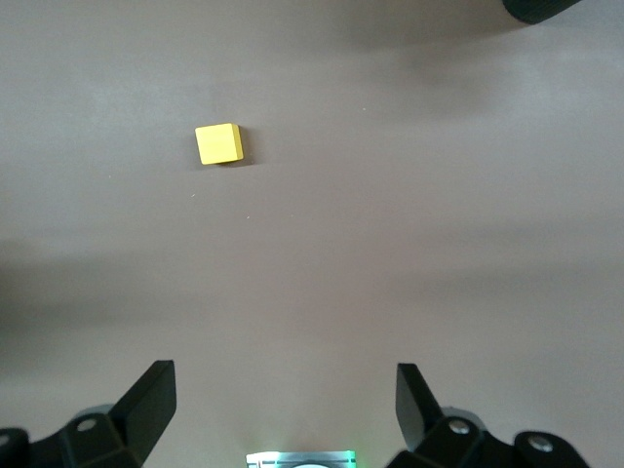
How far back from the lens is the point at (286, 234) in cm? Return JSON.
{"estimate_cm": 58.6}
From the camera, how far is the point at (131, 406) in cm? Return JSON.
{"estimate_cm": 11.6}
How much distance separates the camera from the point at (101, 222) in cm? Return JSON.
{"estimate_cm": 59.2}
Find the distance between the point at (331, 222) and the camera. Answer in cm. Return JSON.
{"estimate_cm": 57.9}
